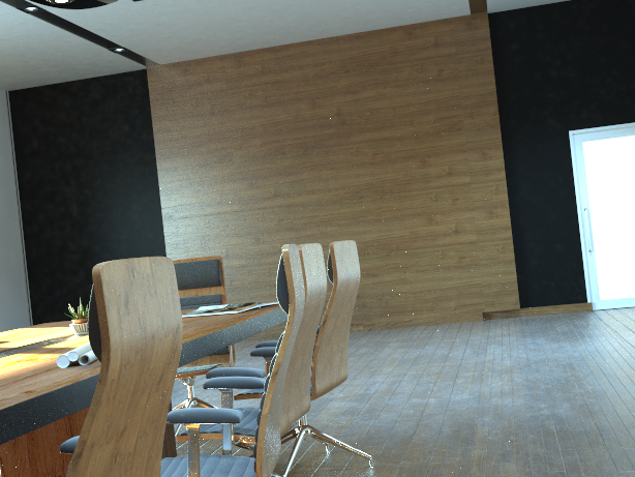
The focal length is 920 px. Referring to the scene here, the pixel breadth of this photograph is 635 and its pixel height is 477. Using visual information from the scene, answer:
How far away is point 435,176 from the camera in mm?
11320

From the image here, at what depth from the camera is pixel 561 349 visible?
802cm

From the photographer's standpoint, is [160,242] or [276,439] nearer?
[276,439]

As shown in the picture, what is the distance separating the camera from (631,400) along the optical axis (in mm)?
5499

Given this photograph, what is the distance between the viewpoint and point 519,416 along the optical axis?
212 inches

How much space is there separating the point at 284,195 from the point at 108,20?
3274 millimetres

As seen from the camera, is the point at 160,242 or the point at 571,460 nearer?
the point at 571,460

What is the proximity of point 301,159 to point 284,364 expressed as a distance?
886 centimetres

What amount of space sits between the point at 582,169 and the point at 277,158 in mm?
3732

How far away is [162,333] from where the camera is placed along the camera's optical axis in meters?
2.04

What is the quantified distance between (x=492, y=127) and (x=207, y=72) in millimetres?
3709

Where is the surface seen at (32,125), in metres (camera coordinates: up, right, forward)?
(1.55, -3.93, 12.49)

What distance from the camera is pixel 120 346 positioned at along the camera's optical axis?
182 cm

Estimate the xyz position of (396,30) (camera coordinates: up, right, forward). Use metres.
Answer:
(2.57, 0.97, 11.39)

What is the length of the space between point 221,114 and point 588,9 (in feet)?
15.3

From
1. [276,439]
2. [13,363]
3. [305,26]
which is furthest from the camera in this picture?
[305,26]

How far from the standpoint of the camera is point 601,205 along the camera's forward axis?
1107cm

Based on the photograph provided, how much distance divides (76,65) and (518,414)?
8.06m

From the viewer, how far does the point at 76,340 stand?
163 inches

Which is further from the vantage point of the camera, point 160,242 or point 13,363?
point 160,242

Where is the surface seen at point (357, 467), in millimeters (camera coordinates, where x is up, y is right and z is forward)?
(-1132, 196, 4545)

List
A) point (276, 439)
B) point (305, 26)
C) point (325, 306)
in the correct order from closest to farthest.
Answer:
point (276, 439), point (305, 26), point (325, 306)

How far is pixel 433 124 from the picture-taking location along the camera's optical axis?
11310 millimetres
